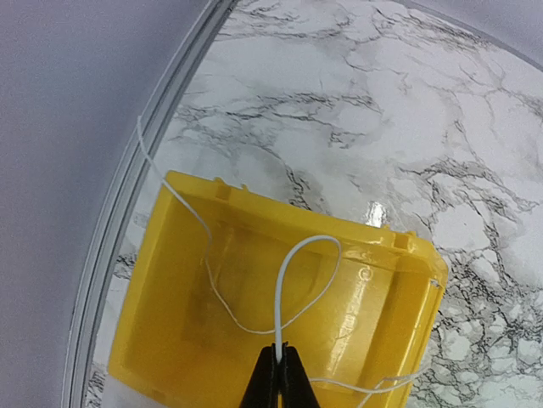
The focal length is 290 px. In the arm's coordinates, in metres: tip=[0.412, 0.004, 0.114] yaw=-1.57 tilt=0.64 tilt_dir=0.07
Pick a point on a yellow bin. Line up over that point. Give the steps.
Yellow bin: at (206, 365)
Going straight down, the gripper lands at: (287, 314)
Error right in the image ≈ -0.060 m
Error up in the image ≈ -0.041 m
Image right, in the arm's axes = (cos(yaw), sin(yaw)) = (cos(-1.57), sin(-1.57)) = (0.001, -1.000)
Image up, in the arm's axes = (-sin(yaw), cos(yaw)) = (1.000, 0.001)
Move = error right × image right + error up × image up = -0.060 × (0.001, -1.000) + (-0.041) × (1.000, 0.001) = (-0.041, 0.060) m
New position = tip + move = (0.412, 0.004) + (-0.041, 0.060) = (0.371, 0.064) m
Length of the move = √((-0.041)² + 0.060²) = 0.073 m
Lined up already (within 0.02 m)? 0.073 ≥ 0.02, so no
